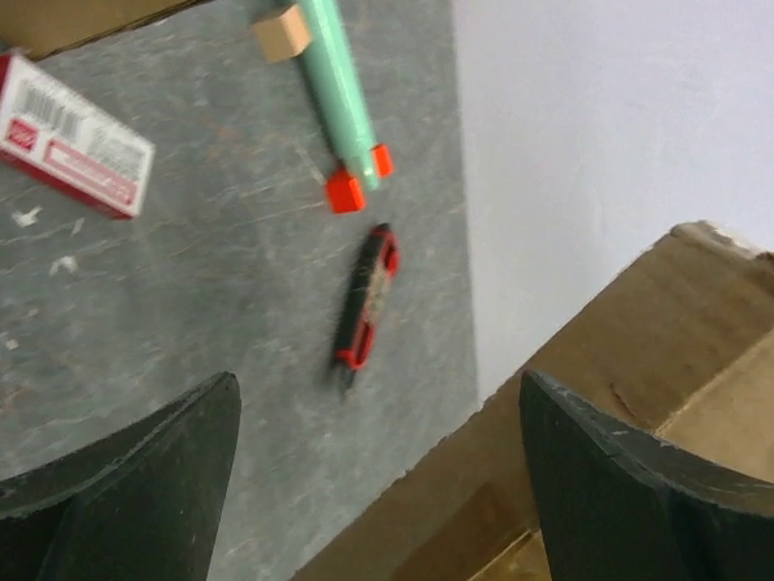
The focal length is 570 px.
### Relative to my fingertips, how far to the side is the cardboard box at (712, 349) in cm?
7.0 cm right, approximately.

### What distance separates the cardboard box at (712, 349) from the camera in cm?
I'd say 11.7 cm.

